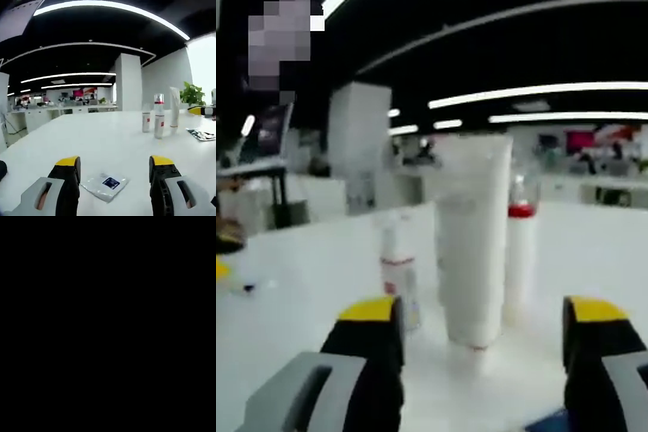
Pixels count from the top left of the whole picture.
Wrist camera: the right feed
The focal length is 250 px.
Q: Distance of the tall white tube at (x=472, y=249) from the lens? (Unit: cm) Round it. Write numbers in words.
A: seventeen centimetres
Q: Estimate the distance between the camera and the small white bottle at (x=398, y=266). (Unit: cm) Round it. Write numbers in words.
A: twenty-three centimetres
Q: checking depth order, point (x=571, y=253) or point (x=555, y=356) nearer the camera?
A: point (x=555, y=356)
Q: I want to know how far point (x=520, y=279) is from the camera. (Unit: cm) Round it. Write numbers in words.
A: twenty-four centimetres
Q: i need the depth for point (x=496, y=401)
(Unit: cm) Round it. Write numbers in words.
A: seventeen centimetres
